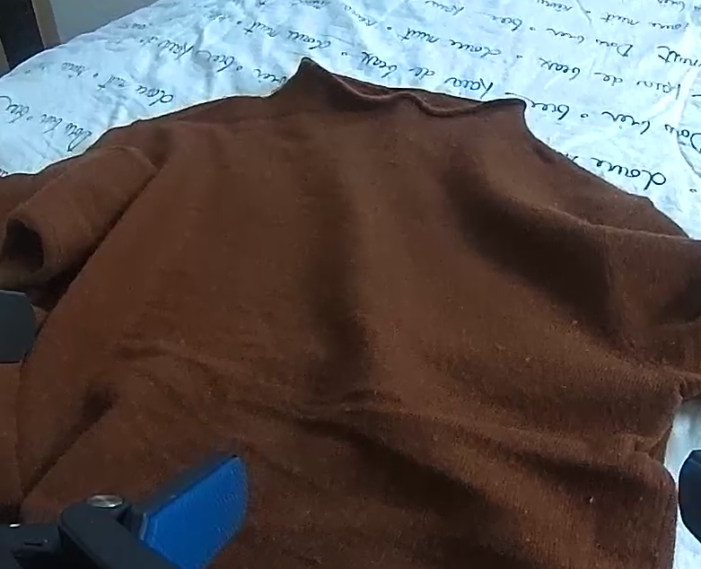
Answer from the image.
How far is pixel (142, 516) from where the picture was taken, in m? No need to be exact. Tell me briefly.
0.10m.
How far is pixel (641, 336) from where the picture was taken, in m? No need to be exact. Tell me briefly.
0.28m.
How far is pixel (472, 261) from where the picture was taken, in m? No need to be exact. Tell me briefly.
0.33m.
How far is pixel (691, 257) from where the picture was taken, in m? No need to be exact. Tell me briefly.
0.29m.
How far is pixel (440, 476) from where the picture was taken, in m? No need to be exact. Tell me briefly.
0.22m.
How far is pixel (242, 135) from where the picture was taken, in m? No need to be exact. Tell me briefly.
0.44m.
